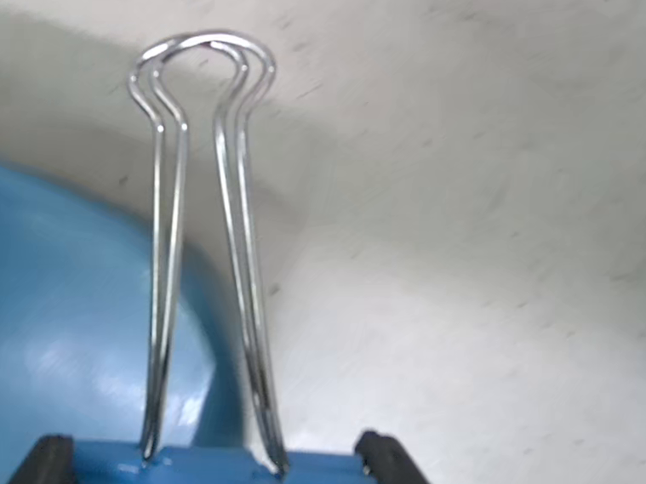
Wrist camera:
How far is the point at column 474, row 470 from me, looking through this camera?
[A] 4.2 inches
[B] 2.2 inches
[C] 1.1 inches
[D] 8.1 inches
D
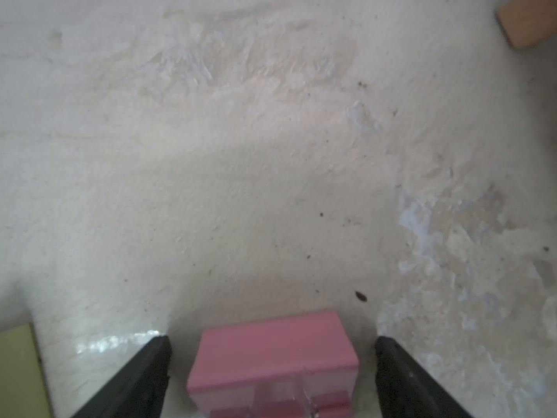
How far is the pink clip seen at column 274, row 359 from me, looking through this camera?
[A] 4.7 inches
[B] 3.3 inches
B
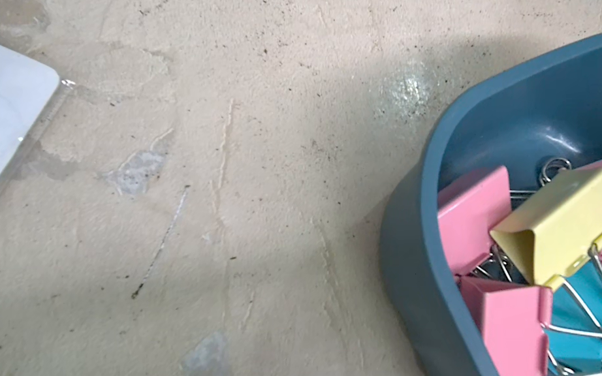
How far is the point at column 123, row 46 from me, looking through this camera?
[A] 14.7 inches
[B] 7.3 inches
B
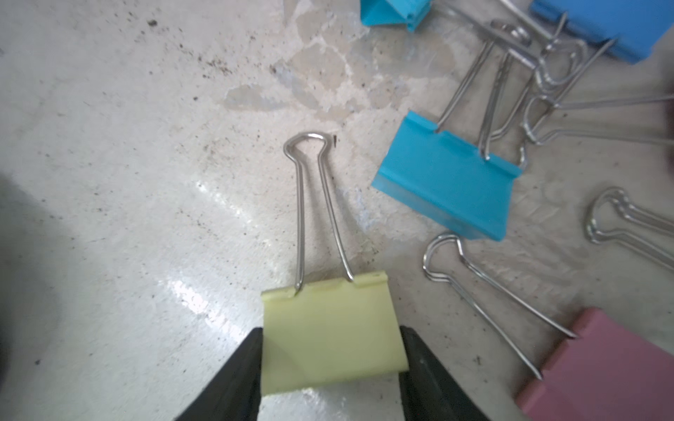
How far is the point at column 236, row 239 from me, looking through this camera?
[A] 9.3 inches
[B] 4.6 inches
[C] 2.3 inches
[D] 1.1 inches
B
